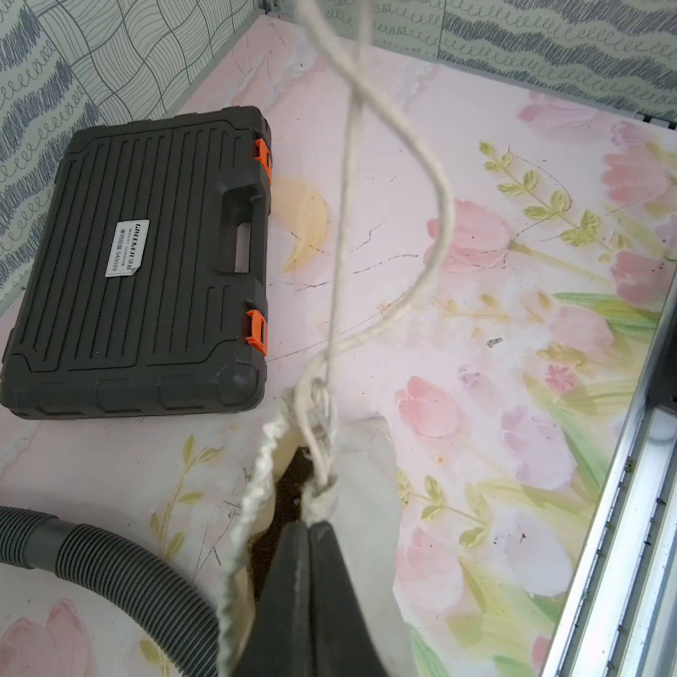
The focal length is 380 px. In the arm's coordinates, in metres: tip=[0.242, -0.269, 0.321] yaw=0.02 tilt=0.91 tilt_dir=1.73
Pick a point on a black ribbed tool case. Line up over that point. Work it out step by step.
Black ribbed tool case: pixel (140, 330)
Where the gripper would land: (364, 521)
Offset right in the image ≈ -0.215 m
Offset up in the image ≈ 0.168 m
Image right, in the arm's axes = (cos(yaw), sin(yaw)) = (cos(0.02), sin(0.02)) = (1.000, 0.020)
Image up, in the arm's axes = (-sin(yaw), cos(yaw)) = (-0.020, 1.000)
Move = offset right × image right + offset up × image up = -0.215 × (1.000, 0.020) + 0.168 × (-0.020, 1.000) = (-0.218, 0.164) m
Goal = tip + move = (0.242, -0.269) + (-0.218, 0.164) = (0.024, -0.105) m
Length of the move = √((-0.218)² + 0.164²) = 0.273 m
Lined up to begin with (within 0.02 m)? 0.273 ≥ 0.02, so no
